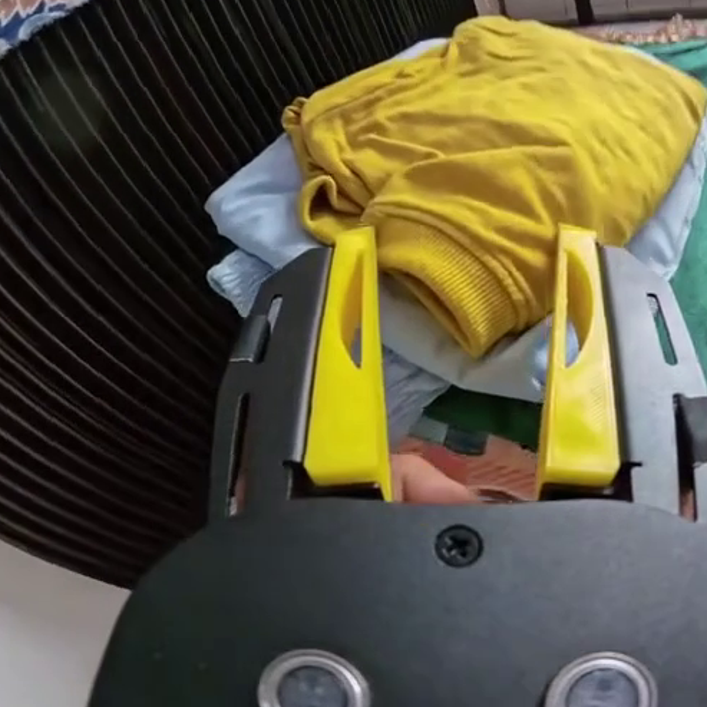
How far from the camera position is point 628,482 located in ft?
0.198

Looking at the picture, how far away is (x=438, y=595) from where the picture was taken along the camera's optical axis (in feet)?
0.169

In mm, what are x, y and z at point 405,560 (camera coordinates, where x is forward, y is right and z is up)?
(56, 6, -30)

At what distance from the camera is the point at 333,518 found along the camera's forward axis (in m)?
0.062

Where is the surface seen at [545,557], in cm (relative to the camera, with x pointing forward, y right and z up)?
(5.1, 2.4, -3.0)

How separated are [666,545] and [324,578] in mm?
49

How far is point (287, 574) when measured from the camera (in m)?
0.058

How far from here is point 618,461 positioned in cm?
6.3

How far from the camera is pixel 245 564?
5.9cm

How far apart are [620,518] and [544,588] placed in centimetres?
1.5

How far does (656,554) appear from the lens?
45mm

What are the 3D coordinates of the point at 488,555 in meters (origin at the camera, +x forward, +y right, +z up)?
(0.053, 0.017, -0.030)

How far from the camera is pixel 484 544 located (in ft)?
0.178

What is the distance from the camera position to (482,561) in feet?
0.173
